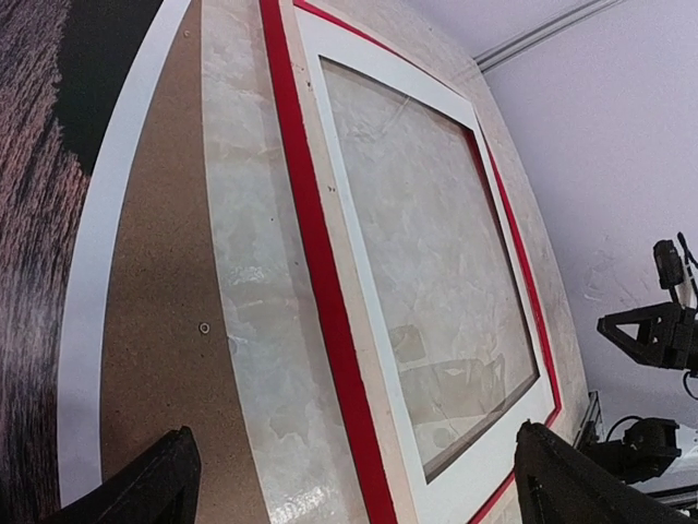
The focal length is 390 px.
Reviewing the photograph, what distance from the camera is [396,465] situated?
180mm

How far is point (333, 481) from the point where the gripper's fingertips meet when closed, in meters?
0.100

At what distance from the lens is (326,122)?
0.809ft

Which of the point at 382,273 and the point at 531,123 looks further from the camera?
the point at 531,123

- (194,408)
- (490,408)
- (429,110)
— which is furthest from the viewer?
(429,110)

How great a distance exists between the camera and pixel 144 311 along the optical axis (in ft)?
0.436

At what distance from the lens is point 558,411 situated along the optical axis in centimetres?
38.6

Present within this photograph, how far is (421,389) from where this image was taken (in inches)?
9.63

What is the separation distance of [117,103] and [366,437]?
202mm

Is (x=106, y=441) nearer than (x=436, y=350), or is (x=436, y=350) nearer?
(x=106, y=441)

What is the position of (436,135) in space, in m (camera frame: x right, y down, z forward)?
(0.093, -0.135, 0.390)

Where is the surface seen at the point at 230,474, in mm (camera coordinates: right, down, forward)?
(-48, 85, 134)

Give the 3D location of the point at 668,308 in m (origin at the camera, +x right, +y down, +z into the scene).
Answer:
(0.336, 0.048, 0.309)

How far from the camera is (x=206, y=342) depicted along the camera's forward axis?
148 mm

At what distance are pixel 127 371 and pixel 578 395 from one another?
0.644 meters

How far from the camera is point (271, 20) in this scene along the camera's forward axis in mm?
236

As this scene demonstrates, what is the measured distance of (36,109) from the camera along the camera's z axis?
0.115 metres

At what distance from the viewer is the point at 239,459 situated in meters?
0.139

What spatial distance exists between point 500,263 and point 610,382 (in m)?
0.468

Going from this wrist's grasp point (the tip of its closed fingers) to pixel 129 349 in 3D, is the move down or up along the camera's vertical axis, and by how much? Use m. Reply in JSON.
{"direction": "up", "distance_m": 0.019}

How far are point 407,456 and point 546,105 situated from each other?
28.97 inches

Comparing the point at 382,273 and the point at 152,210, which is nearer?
the point at 152,210

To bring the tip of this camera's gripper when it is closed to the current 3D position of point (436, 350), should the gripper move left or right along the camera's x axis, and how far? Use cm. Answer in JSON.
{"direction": "right", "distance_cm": 6.2}

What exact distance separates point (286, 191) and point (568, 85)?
2.323ft

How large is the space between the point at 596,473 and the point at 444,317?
0.232 metres

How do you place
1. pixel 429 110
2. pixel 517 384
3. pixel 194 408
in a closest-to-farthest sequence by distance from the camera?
pixel 194 408 < pixel 517 384 < pixel 429 110

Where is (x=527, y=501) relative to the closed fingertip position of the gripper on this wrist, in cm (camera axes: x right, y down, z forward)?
(4.6, 1.2, -1.3)
